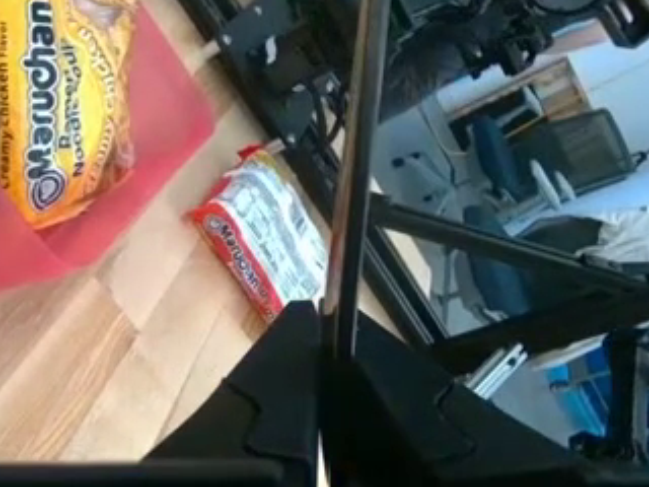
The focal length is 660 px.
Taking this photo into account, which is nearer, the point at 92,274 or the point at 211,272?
the point at 92,274

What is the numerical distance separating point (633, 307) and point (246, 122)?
15.95 inches

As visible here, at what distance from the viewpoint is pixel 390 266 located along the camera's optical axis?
72.5cm

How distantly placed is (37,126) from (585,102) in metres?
4.102

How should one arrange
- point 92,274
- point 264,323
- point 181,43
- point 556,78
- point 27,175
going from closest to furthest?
point 27,175
point 92,274
point 264,323
point 181,43
point 556,78

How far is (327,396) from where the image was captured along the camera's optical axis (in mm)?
89

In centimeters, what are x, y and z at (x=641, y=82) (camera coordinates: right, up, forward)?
(181.6, 93.4, 391.6)

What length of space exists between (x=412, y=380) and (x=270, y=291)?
0.407m

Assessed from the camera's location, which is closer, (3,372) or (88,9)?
(3,372)

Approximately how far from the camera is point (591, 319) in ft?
2.198

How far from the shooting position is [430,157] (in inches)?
150.74

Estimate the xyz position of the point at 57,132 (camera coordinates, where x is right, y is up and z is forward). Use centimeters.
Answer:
(-12.5, 5.2, 29.5)

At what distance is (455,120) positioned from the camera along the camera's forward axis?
3805 mm

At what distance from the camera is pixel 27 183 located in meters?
0.289

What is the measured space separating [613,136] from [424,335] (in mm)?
3625

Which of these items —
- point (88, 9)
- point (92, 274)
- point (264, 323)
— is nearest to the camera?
point (88, 9)

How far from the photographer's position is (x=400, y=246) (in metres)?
0.799

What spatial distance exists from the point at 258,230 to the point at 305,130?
19.2 cm

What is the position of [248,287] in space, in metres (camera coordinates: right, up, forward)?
(-0.057, -0.031, 0.479)

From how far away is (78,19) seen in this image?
1.018 ft

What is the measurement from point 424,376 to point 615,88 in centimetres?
433.7

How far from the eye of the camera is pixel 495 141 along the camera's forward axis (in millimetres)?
3687

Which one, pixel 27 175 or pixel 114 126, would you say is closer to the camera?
pixel 27 175
